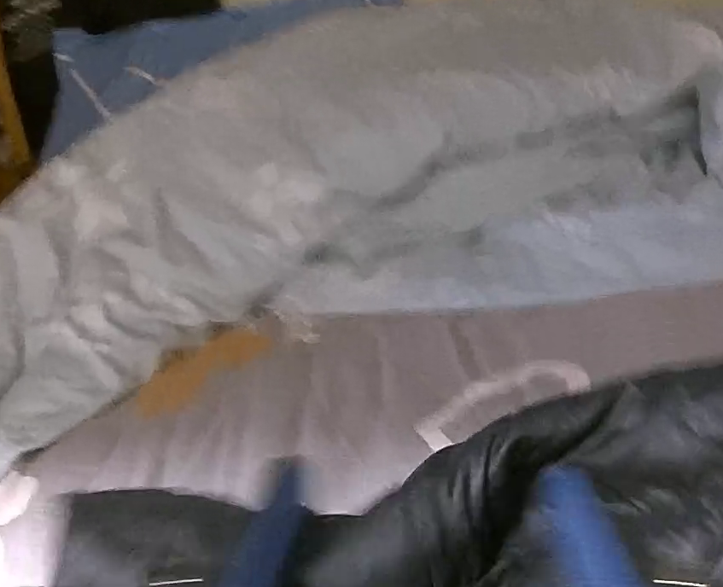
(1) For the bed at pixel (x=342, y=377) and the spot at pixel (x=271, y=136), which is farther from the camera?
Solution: The farther one is the spot at pixel (x=271, y=136).
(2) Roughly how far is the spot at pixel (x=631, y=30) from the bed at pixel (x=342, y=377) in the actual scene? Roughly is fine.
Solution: That's roughly 59 cm.
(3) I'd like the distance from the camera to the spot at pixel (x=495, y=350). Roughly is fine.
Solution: 39 cm, roughly.
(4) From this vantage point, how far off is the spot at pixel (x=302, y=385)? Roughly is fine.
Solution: Approximately 41 cm.
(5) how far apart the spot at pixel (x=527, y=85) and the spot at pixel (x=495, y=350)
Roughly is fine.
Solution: 32 cm or so.
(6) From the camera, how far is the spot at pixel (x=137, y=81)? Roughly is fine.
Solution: Estimated at 79 cm.
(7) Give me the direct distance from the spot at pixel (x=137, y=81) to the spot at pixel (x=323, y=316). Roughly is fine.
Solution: ~60 cm
